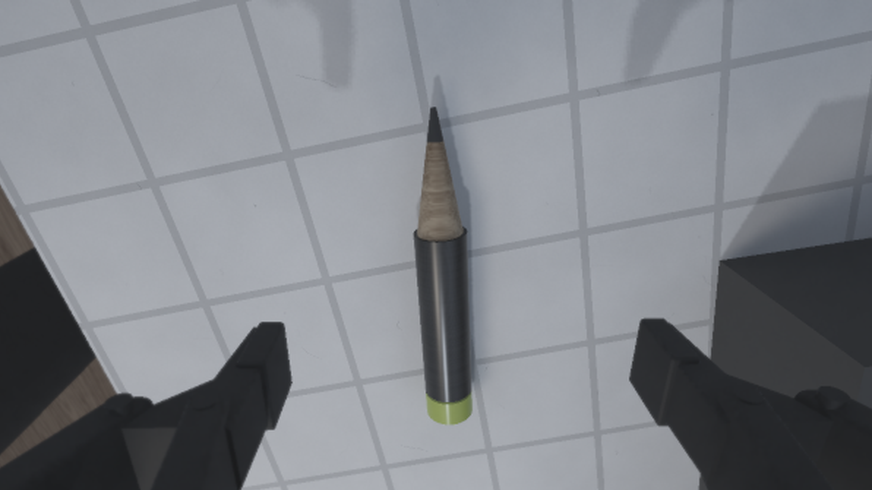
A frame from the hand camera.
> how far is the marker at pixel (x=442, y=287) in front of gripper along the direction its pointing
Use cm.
5.5 cm
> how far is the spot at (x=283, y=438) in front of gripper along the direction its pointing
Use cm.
7.4 cm
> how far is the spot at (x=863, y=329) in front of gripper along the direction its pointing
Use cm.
2.1 cm
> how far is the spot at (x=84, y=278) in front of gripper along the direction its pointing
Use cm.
7.2 cm
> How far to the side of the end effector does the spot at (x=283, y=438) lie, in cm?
Left 7.1 cm
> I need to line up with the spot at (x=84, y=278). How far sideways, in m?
Left 0.138 m
